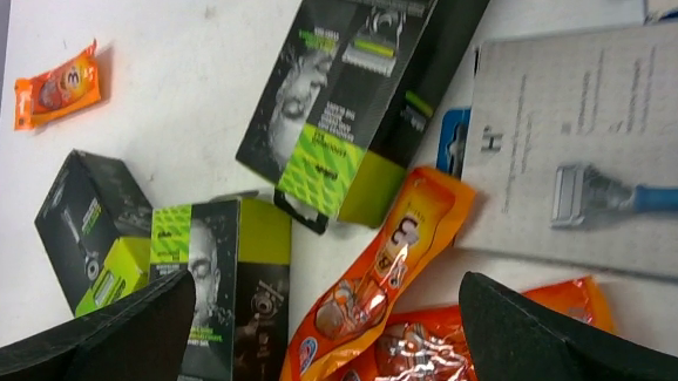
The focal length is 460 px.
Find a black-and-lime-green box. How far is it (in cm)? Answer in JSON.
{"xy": [93, 223], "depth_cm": 41.1}
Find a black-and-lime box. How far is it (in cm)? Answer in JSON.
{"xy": [393, 6], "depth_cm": 25.8}
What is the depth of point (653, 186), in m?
0.194
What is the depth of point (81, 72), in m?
0.532
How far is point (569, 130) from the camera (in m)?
0.216
